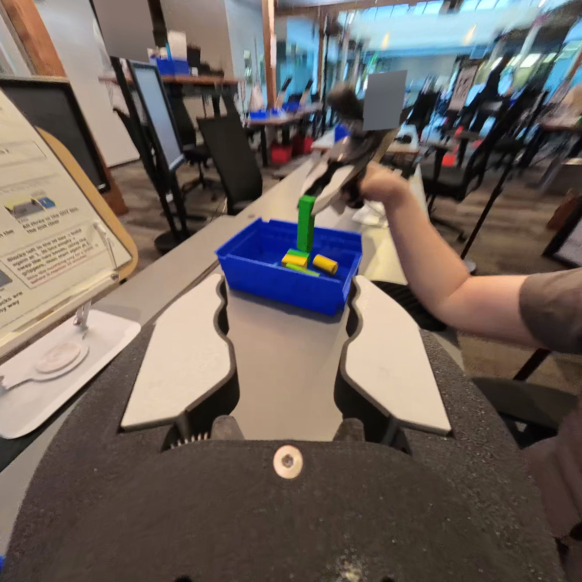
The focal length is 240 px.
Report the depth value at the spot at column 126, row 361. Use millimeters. 74
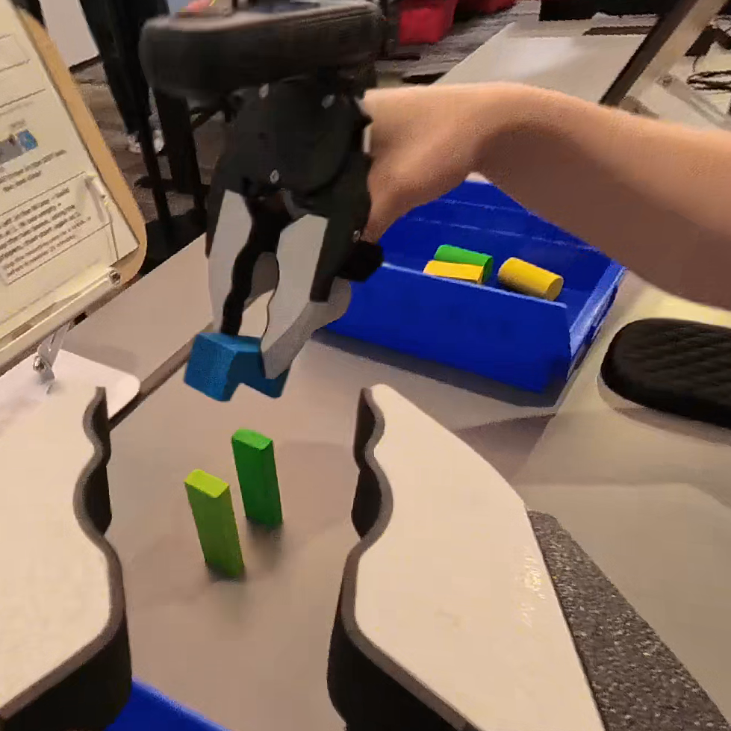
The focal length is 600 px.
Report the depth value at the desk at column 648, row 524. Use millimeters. 487
